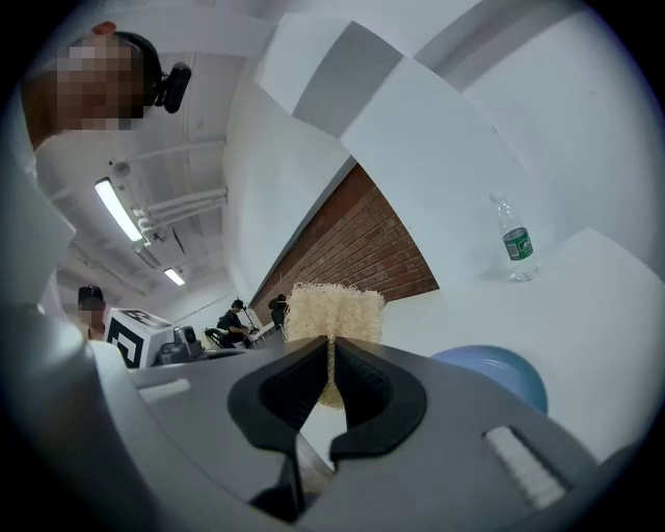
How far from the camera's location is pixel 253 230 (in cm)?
165.6

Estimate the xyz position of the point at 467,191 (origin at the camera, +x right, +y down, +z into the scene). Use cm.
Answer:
(38.7, -19.4, 34.7)

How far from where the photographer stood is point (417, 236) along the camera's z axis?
0.515m

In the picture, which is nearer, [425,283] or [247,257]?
[425,283]

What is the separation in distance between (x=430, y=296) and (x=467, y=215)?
0.309 metres

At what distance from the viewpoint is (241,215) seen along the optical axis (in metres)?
1.757

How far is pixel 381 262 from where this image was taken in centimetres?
88.4

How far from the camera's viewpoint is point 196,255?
3.097 meters

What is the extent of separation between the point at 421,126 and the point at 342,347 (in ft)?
1.930

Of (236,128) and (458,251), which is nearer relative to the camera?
(458,251)

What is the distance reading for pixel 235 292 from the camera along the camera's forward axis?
14.808 feet

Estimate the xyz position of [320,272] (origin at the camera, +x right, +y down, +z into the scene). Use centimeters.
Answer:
(-10.1, 11.6, 132.1)

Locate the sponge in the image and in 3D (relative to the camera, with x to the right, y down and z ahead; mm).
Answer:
(334,313), at (1, 41, 115)

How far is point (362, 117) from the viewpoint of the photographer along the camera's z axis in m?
0.450

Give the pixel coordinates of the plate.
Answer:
(500, 375)

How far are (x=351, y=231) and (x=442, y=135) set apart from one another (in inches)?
26.58

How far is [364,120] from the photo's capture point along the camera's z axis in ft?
1.477

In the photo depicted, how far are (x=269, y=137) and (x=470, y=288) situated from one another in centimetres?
137.8

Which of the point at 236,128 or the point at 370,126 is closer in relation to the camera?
the point at 370,126
